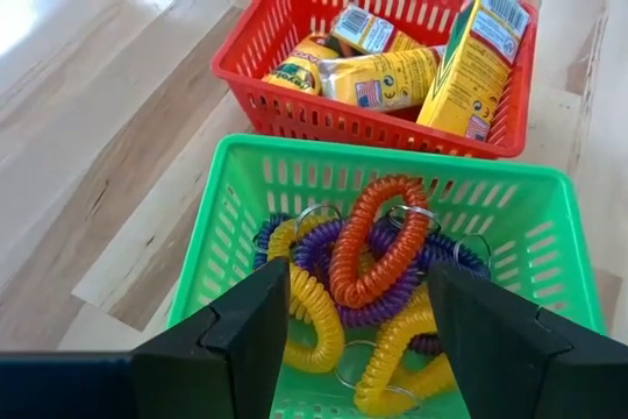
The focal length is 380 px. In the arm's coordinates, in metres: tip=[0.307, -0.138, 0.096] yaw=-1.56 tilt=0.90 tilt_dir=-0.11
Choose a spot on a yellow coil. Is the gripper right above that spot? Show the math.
Yellow coil: at (314, 360)
Spot straight below the gripper: (332, 320)
Gap right in the picture ~ -0.005 m
Gap up in the picture ~ -0.012 m
Picture right, in the arm's axes = (cos(yaw), sin(yaw)) = (cos(-1.56), sin(-1.56)) = (0.011, -1.000)
Picture up, in the arm's axes = (-sin(yaw), cos(yaw)) = (1.000, 0.011)
Move = gap right * picture right + gap up * picture up = -0.005 * (0.011, -1.000) + (-0.012) * (1.000, 0.011) = (-0.012, 0.005) m
Goal = tip + move = (0.307, -0.138) + (-0.012, 0.005) = (0.295, -0.133) m
Length of the move = sqrt((-0.012)**2 + 0.005**2) = 0.013 m
Lined up (within 0.02 m)? 0.013 < 0.02, so yes
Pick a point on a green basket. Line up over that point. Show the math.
Green basket: at (498, 199)
Spot straight below the gripper: (332, 320)
Gap right in the picture ~ 0.077 m
Gap up in the picture ~ 0.056 m
Picture right, in the arm's axes = (cos(yaw), sin(yaw)) = (cos(-1.56), sin(-1.56)) = (0.011, -1.000)
Picture up, in the arm's axes = (-sin(yaw), cos(yaw)) = (1.000, 0.011)
Move = gap right * picture right + gap up * picture up = 0.077 * (0.011, -1.000) + 0.056 * (1.000, 0.011) = (0.057, -0.076) m
Goal = tip + move = (0.307, -0.138) + (0.057, -0.076) = (0.364, -0.214) m
Length of the move = sqrt(0.057**2 + (-0.076)**2) = 0.095 m
Lined up to begin with (within 0.02 m)? 0.095 >= 0.02, so no
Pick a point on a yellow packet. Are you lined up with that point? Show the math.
Yellow packet: at (293, 75)
Spot straight below the gripper: (332, 320)
Gap right in the picture ~ -0.022 m
Gap up in the picture ~ 0.127 m
Picture right, in the arm's axes = (cos(yaw), sin(yaw)) = (cos(-1.56), sin(-1.56)) = (0.011, -1.000)
Picture up, in the arm's axes = (-sin(yaw), cos(yaw)) = (1.000, 0.011)
Move = gap right * picture right + gap up * picture up = -0.022 * (0.011, -1.000) + 0.127 * (1.000, 0.011) = (0.127, 0.023) m
Goal = tip + move = (0.307, -0.138) + (0.127, 0.023) = (0.434, -0.115) m
Length of the move = sqrt(0.127**2 + 0.023**2) = 0.129 m
Lined up (within 0.02 m)? 0.129 >= 0.02, so no
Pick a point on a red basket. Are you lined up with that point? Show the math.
Red basket: at (288, 112)
Spot straight below the gripper: (332, 320)
Gap right in the picture ~ -0.023 m
Gap up in the picture ~ 0.108 m
Picture right, in the arm's axes = (cos(yaw), sin(yaw)) = (cos(-1.56), sin(-1.56)) = (0.011, -1.000)
Picture up, in the arm's axes = (-sin(yaw), cos(yaw)) = (1.000, 0.011)
Move = gap right * picture right + gap up * picture up = -0.023 * (0.011, -1.000) + 0.108 * (1.000, 0.011) = (0.108, 0.024) m
Goal = tip + move = (0.307, -0.138) + (0.108, 0.024) = (0.415, -0.114) m
Length of the move = sqrt(0.108**2 + 0.024**2) = 0.111 m
Lined up (within 0.02 m)? 0.111 >= 0.02, so no
